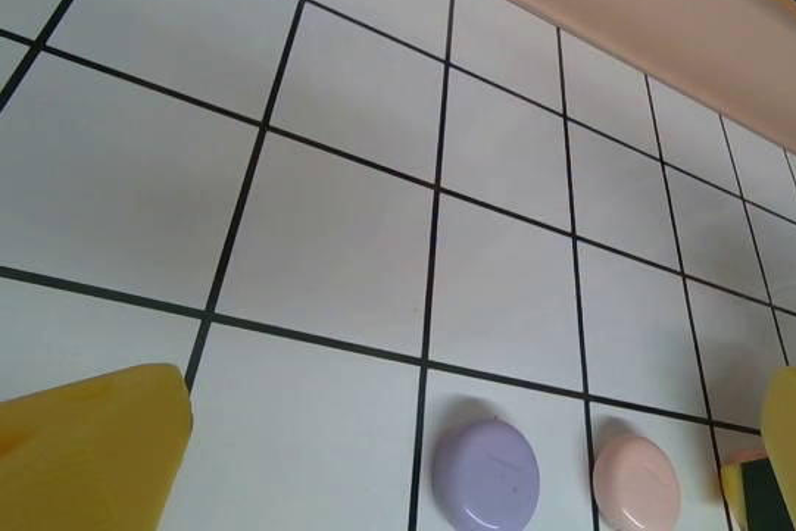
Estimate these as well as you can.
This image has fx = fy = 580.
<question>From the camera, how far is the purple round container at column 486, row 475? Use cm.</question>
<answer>24.5</answer>
